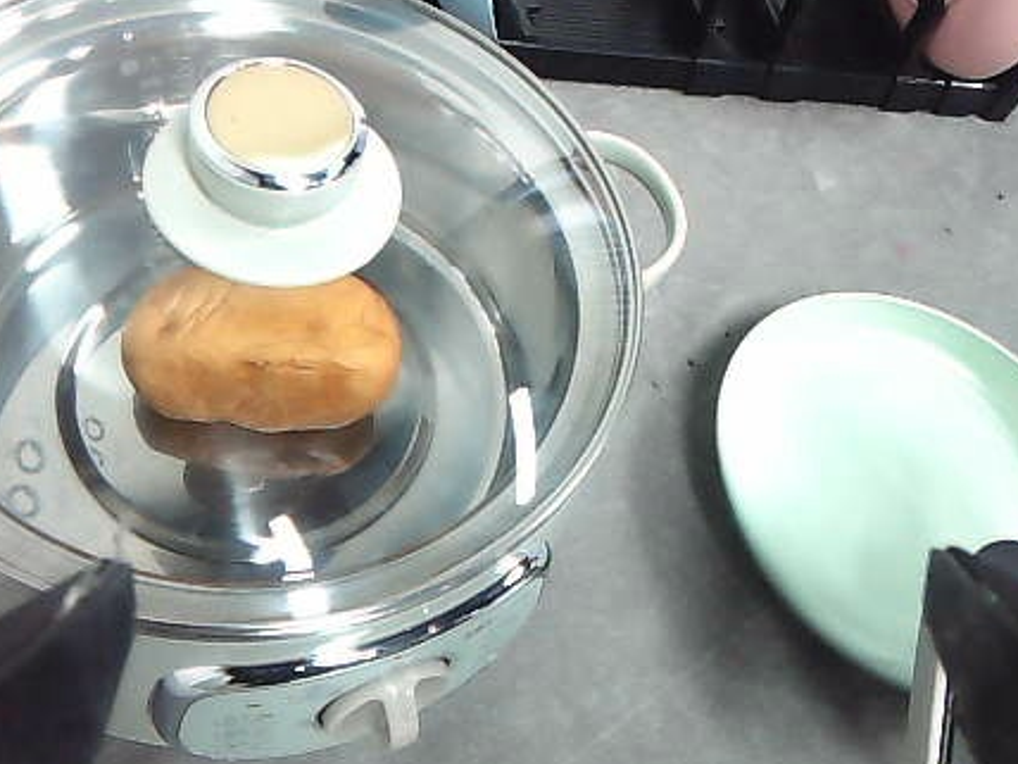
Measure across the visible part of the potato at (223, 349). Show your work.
Physical span ≈ 9.3 cm
Opposite edges: (122, 345), (400, 357)
Span in the image = √((400 − 122)² + (357 − 345)²) = 278 px
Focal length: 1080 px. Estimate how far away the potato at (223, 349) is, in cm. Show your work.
Depth = focal length × physical span ÷ span in the image = 1080 × 9.3 ÷ 278 = 36.1 cm
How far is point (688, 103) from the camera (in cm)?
62.2
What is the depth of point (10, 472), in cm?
38.5
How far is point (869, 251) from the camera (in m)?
0.595
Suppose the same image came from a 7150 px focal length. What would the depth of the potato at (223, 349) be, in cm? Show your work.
Depth = focal length × physical span ÷ span in the image = 7150 × 9.3 ÷ 278 = 239.2 cm
